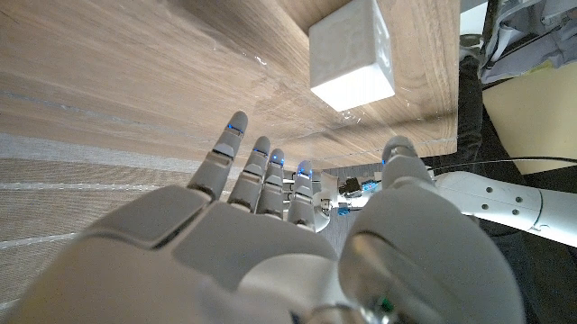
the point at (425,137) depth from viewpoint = 50.5 centimetres
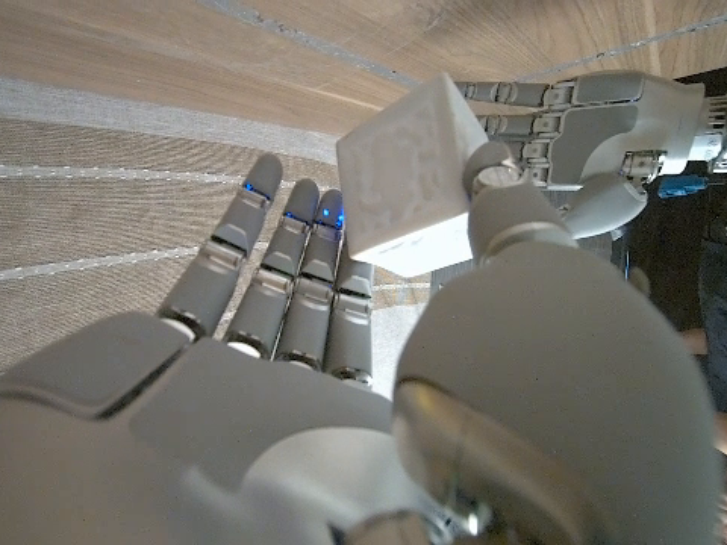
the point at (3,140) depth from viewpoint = 31.8 centimetres
